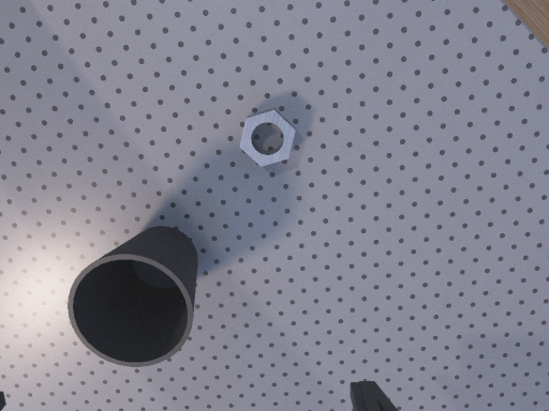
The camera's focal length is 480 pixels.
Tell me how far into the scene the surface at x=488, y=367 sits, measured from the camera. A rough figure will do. 37 cm.
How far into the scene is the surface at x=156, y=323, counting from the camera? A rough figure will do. 31 cm.
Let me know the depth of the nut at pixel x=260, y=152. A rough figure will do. 31 cm.
